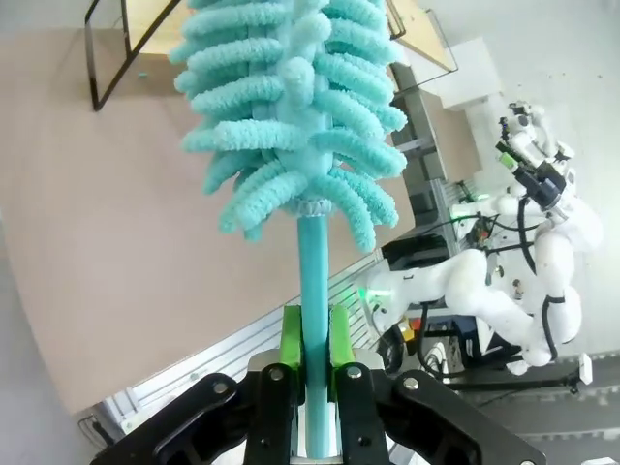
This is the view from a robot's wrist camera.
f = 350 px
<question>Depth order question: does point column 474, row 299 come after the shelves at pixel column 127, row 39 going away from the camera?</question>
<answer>yes</answer>
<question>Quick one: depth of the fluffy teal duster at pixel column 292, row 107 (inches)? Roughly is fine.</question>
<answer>4</answer>
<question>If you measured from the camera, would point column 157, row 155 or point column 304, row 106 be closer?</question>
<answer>point column 304, row 106</answer>
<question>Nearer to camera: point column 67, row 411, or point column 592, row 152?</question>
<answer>point column 67, row 411</answer>
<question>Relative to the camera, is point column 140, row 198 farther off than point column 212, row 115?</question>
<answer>yes</answer>
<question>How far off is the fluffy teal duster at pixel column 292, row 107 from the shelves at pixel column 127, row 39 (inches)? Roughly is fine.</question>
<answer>17</answer>
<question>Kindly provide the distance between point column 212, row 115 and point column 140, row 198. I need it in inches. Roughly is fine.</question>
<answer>19</answer>
